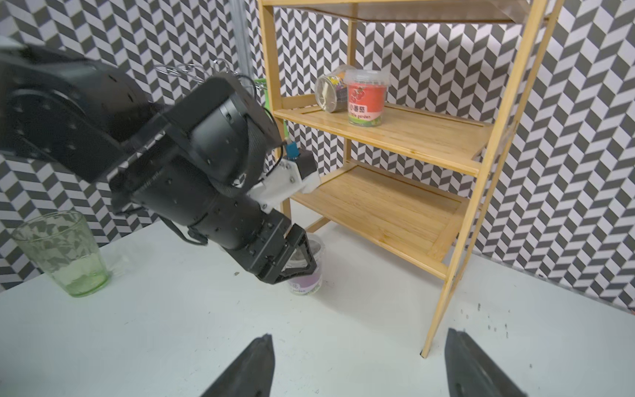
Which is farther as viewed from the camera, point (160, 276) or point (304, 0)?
point (160, 276)

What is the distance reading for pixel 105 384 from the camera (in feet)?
1.196

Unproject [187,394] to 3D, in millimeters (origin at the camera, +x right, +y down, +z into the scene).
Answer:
(-175, 248, 352)

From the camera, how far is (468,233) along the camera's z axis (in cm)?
27.1

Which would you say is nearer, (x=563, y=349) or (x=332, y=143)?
(x=563, y=349)

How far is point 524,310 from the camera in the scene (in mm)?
455

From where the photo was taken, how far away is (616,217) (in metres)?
0.429

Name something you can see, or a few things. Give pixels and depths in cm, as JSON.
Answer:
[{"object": "green tumbler", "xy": [61, 254], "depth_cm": 46.9}, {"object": "purple label", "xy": [308, 282], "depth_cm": 47.2}]

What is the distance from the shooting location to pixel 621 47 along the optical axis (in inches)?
13.82

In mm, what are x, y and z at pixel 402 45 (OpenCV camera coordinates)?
(195, -324, 548)

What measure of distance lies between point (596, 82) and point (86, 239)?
3.083 feet

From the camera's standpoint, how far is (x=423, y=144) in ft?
0.957

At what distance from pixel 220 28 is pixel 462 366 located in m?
0.941

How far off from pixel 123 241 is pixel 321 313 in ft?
1.563

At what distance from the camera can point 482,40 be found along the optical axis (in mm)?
459

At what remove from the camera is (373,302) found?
469 millimetres

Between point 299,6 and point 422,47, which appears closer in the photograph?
point 299,6

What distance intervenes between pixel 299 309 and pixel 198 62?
2.332 ft
